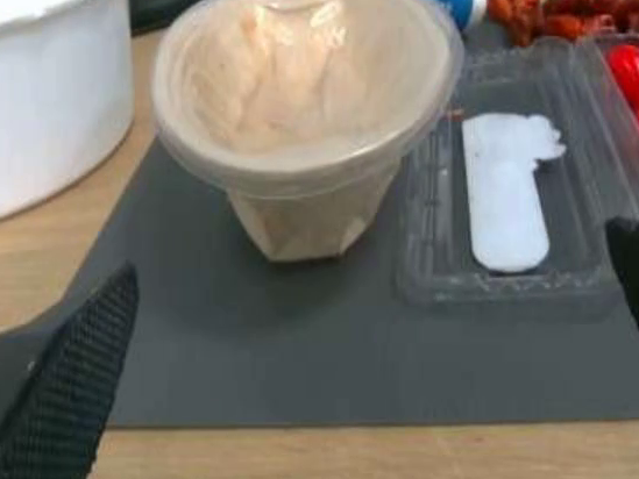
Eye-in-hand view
How far off is the point at column 456, row 248 from whoever took this picture? Answer in mm. A rough figure will do. Answer: 269 mm.
Compare the depth of the point at column 517, row 330 and the point at column 106, row 256. Which is farther? Answer: The point at column 106, row 256.
Say the depth of the point at column 20, row 221. Answer in mm. A rough figure will do. Answer: 337 mm.
Which lies at the greater depth: the point at column 144, row 100 or the point at column 503, row 373? Answer: The point at column 144, row 100.
What's the depth to the point at column 85, row 142? Answer in mm. A rough figure will do. Answer: 358 mm.
What distance is there between the point at column 106, row 256 and the point at column 85, row 142? Answer in mm. A rough figure will do. Answer: 86 mm.
The point at column 20, row 221 and the point at column 517, row 330: distance? Answer in mm. A rough figure will do. Answer: 280 mm.
Based on this photo, what's the distance between the point at column 503, row 373 and the point at column 144, row 100? Answer in mm. A rough figure will do. Answer: 339 mm.
